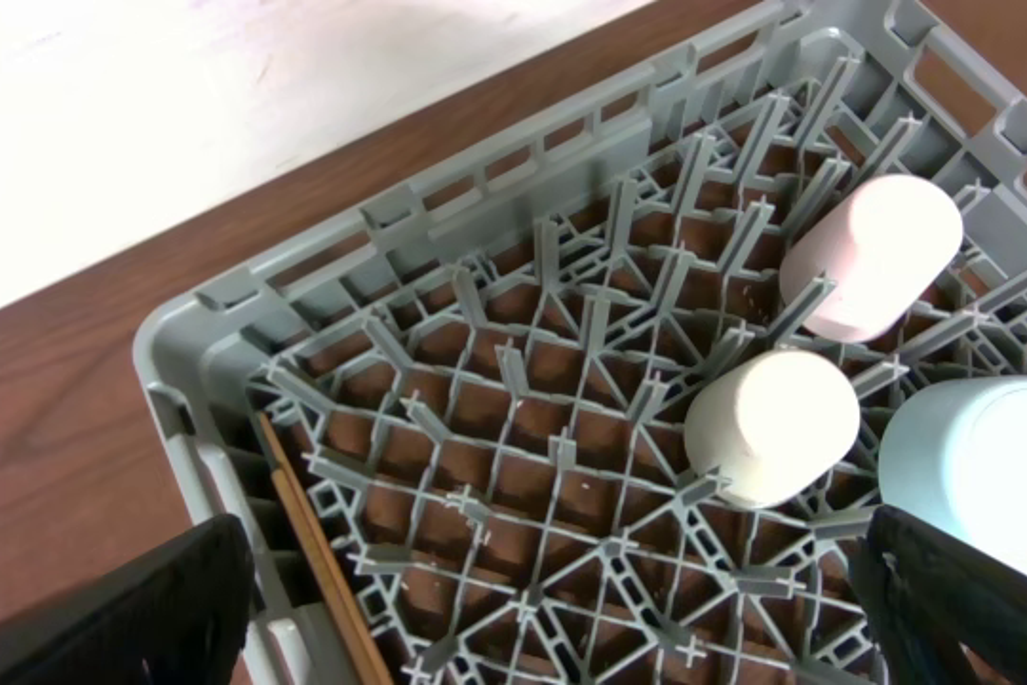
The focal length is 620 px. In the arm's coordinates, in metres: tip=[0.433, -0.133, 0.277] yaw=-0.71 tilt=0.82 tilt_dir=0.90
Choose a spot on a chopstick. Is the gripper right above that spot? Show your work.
Chopstick: pixel (328, 571)
Going straight down, the gripper lands at: (565, 587)
Offset right in the picture ~ -0.131 m
Offset up in the picture ~ 0.006 m
Picture right, in the arm's axes = (cos(yaw), sin(yaw)) = (cos(-0.71), sin(-0.71)) = (0.758, -0.652)
Picture up, in the arm's axes = (-sin(yaw), cos(yaw)) = (0.652, 0.758)
Move = offset right * picture right + offset up * picture up = -0.131 * (0.758, -0.652) + 0.006 * (0.652, 0.758) = (-0.095, 0.090) m
New position = tip + move = (0.433, -0.133) + (-0.095, 0.090) = (0.338, -0.043) m
Length of the move = sqrt((-0.095)**2 + 0.090**2) = 0.131 m
Lined up (within 0.02 m)? 0.131 >= 0.02, so no
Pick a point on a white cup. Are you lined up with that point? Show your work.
White cup: pixel (771, 419)
Going straight down, the gripper lands at: (565, 587)
Offset right in the picture ~ 0.095 m
Offset up in the picture ~ 0.071 m
Picture right, in the arm's axes = (cos(yaw), sin(yaw)) = (cos(-0.71), sin(-0.71)) = (0.758, -0.652)
Picture up, in the arm's axes = (-sin(yaw), cos(yaw)) = (0.652, 0.758)
Move = offset right * picture right + offset up * picture up = 0.095 * (0.758, -0.652) + 0.071 * (0.652, 0.758) = (0.118, -0.008) m
New position = tip + move = (0.433, -0.133) + (0.118, -0.008) = (0.551, -0.141) m
Length of the move = sqrt(0.118**2 + (-0.008)**2) = 0.118 m
Lined up (within 0.02 m)? 0.118 >= 0.02, so no
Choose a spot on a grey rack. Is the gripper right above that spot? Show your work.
Grey rack: pixel (476, 339)
Going straight down, the gripper lands at: (565, 587)
Offset right in the picture ~ -0.057 m
Offset up in the picture ~ 0.149 m
Picture right, in the arm's axes = (cos(yaw), sin(yaw)) = (cos(-0.71), sin(-0.71)) = (0.758, -0.652)
Picture up, in the arm's axes = (-sin(yaw), cos(yaw)) = (0.652, 0.758)
Move = offset right * picture right + offset up * picture up = -0.057 * (0.758, -0.652) + 0.149 * (0.652, 0.758) = (0.054, 0.150) m
New position = tip + move = (0.433, -0.133) + (0.054, 0.150) = (0.487, 0.017) m
Length of the move = sqrt(0.054**2 + 0.150**2) = 0.159 m
Lined up (within 0.02 m)? 0.159 >= 0.02, so no
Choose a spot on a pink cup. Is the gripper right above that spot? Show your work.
Pink cup: pixel (885, 238)
Going straight down, the gripper lands at: (565, 587)
Offset right in the picture ~ 0.163 m
Offset up in the picture ~ 0.164 m
Picture right, in the arm's axes = (cos(yaw), sin(yaw)) = (cos(-0.71), sin(-0.71)) = (0.758, -0.652)
Picture up, in the arm's axes = (-sin(yaw), cos(yaw)) = (0.652, 0.758)
Move = offset right * picture right + offset up * picture up = 0.163 * (0.758, -0.652) + 0.164 * (0.652, 0.758) = (0.230, 0.018) m
New position = tip + move = (0.433, -0.133) + (0.230, 0.018) = (0.663, -0.115) m
Length of the move = sqrt(0.230**2 + 0.018**2) = 0.231 m
Lined up (within 0.02 m)? 0.231 >= 0.02, so no
